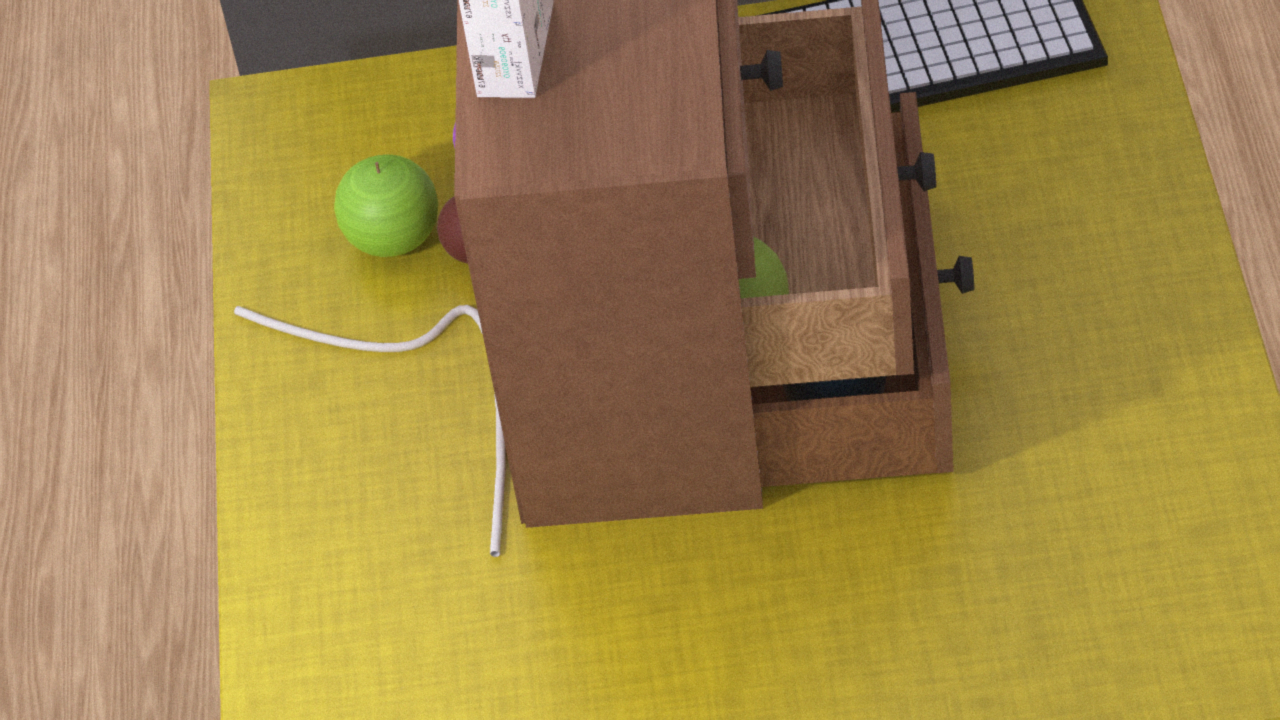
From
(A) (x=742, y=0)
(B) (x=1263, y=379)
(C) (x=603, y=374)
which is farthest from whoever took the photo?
(A) (x=742, y=0)

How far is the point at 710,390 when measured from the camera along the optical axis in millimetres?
2157

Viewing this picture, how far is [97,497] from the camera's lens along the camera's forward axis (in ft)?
10.812

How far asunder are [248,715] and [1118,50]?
0.881 metres

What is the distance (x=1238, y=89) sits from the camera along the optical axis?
3519 mm

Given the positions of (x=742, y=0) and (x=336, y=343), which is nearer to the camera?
(x=336, y=343)

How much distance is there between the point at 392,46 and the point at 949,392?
0.887 meters

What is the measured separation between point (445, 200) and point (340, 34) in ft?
1.442

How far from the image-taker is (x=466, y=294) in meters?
2.419

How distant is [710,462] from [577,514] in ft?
0.358

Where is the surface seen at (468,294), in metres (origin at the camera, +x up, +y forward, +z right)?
(0.050, 2.419, -0.131)

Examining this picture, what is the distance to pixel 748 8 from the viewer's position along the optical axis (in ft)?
8.512

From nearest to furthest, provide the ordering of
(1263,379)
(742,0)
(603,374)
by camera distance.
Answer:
(603,374), (1263,379), (742,0)

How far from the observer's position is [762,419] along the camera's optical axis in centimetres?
220.4

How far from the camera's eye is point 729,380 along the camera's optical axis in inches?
84.64

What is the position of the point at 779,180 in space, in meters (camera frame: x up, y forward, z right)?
(0.130, 2.297, 0.101)

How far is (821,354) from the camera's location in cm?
215.3

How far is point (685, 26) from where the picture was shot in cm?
209.3

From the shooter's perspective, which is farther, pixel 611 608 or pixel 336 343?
pixel 336 343

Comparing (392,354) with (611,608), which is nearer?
(611,608)

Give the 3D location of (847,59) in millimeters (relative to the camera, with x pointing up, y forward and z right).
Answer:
(220, 2320, 152)

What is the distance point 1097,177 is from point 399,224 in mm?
535

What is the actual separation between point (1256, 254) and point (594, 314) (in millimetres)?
1439
